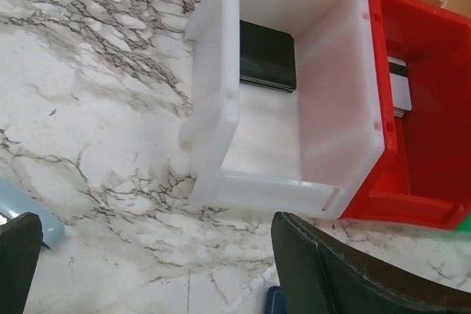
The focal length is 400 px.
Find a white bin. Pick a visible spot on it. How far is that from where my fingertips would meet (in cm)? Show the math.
Where the fingertips would meet: at (158, 222), depth ≈ 14.9 cm
White bin: at (285, 148), depth ≈ 33.3 cm
Ahead = object depth − fingertip depth = 33.3 − 14.9 = 18.4 cm
Right of the fingertips ≈ 9.8 cm
Down from the fingertips ≈ -3.9 cm
Total distance = √(ahead² + right² + down²) = √(18.4² + 9.8² + (-3.9)²) = 21.2 cm
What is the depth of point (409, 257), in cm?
35.3
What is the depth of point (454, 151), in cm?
33.3
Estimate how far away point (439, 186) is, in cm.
34.2
